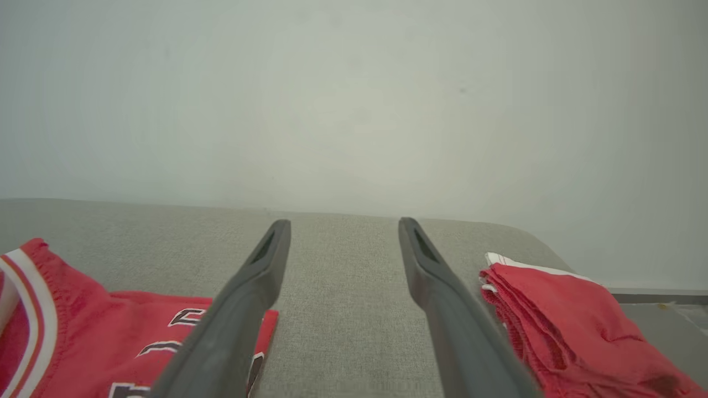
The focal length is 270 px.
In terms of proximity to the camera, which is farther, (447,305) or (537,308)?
(537,308)

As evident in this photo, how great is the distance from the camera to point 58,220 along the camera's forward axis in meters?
0.395

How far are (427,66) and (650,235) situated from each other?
73.4cm

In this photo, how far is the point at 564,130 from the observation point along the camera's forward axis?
55.5 cm

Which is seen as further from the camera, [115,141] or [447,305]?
[115,141]

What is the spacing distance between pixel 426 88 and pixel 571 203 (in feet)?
1.467

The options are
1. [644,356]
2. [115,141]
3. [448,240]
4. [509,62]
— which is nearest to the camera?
[644,356]

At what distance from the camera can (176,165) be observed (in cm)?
61.2

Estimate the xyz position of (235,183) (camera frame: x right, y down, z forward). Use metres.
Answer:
(-0.274, -0.088, 0.629)

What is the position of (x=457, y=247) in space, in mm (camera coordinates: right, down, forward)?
(152, 39, 401)

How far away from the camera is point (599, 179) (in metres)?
0.603

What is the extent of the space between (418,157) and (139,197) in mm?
672

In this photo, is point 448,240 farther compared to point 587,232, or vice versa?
point 587,232

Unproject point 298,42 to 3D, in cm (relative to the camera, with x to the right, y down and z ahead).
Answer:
(-10.2, -33.0, 49.5)

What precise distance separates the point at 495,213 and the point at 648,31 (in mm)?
438

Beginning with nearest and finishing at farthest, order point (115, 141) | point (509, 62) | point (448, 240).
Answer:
1. point (448, 240)
2. point (509, 62)
3. point (115, 141)

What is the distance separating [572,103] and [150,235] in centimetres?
78.2

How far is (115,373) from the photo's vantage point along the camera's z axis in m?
0.166

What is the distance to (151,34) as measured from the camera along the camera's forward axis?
49.4 centimetres

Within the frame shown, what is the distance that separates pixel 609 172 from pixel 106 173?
116.6cm

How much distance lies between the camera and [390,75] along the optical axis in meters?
0.517

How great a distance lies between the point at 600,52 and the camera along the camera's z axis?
0.485 m

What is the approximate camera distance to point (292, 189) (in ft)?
2.071
